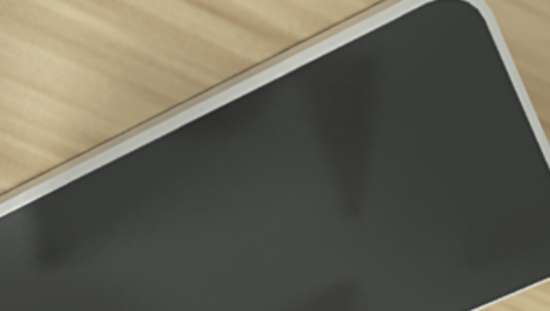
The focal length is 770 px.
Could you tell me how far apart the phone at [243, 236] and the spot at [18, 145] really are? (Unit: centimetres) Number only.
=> 5.3
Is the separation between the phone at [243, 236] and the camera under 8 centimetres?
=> No
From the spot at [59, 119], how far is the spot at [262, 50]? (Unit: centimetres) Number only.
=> 4.6
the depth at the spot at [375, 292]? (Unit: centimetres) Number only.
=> 17.6
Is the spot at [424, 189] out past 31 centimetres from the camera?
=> No
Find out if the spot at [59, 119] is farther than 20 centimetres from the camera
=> No
